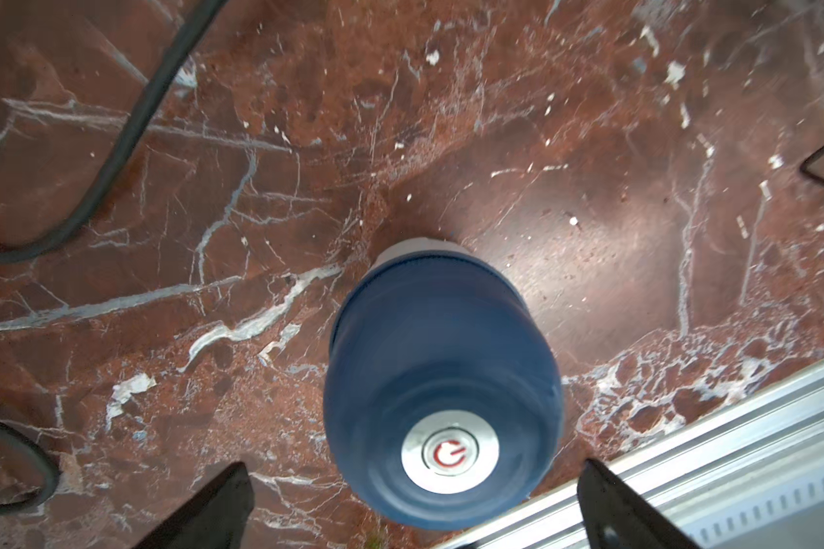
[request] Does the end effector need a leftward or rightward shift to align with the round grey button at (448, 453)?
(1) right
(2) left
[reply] (1)
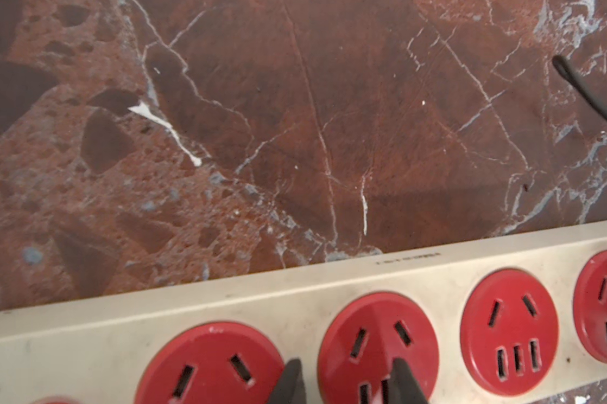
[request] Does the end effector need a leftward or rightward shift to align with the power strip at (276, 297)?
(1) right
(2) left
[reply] (2)
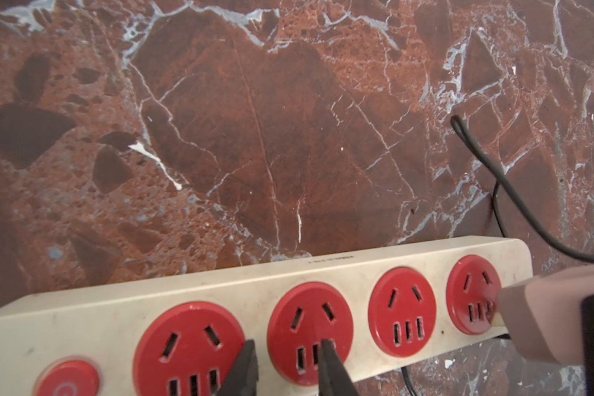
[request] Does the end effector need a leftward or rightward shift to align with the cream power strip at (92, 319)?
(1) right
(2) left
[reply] (2)
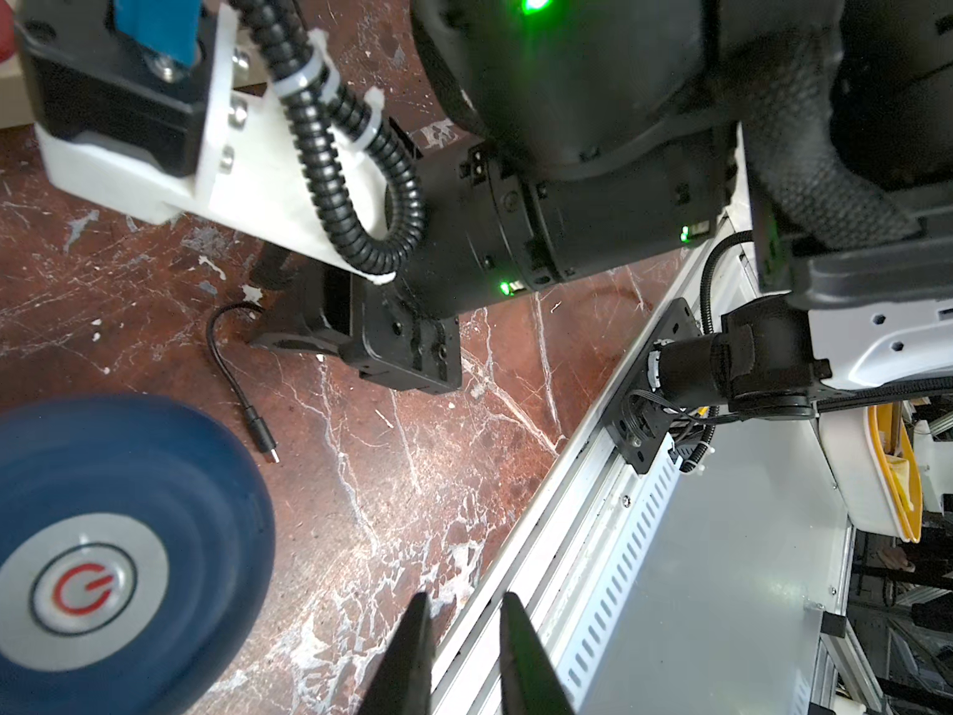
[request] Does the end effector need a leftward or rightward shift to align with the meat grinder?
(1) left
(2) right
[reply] (1)
